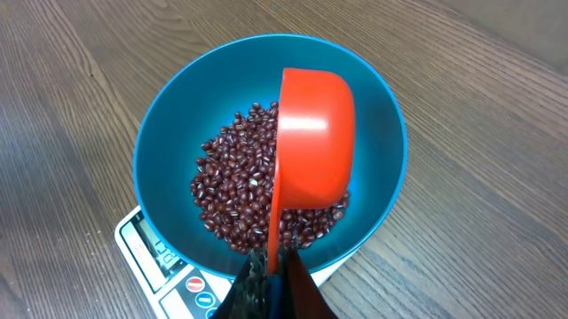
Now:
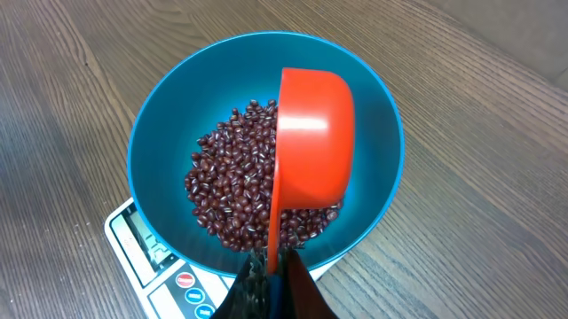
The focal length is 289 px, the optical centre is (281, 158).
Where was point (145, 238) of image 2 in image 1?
[155, 245]
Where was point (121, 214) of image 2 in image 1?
[130, 221]
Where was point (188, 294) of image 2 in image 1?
[198, 298]
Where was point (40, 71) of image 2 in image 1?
[48, 84]
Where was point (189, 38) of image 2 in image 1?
[191, 45]
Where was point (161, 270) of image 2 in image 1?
[171, 276]
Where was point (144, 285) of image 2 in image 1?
[155, 291]
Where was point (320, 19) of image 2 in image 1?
[320, 19]
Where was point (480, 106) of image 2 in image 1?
[486, 99]
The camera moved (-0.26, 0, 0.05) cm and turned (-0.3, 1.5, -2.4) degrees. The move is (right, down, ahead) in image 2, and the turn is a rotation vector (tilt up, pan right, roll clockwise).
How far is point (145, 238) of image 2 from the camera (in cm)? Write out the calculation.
Same point in image 1: (155, 245)
Lens distortion: small
With the camera's turn undone = (155, 245) rotated by (0.3, -1.5, 2.4) degrees = (143, 239)
Shift in x = 143 − 145 = -2 px, too small to triangulate
Depth ≈ 24.2 cm
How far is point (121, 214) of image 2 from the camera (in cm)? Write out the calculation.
Same point in image 1: (130, 221)
Lens distortion: small
With the camera's turn undone = (130, 221) rotated by (0.3, -1.5, 2.4) degrees = (118, 214)
Shift in x = 118 − 121 = -3 px, too small to triangulate
Depth ≈ 25.0 cm
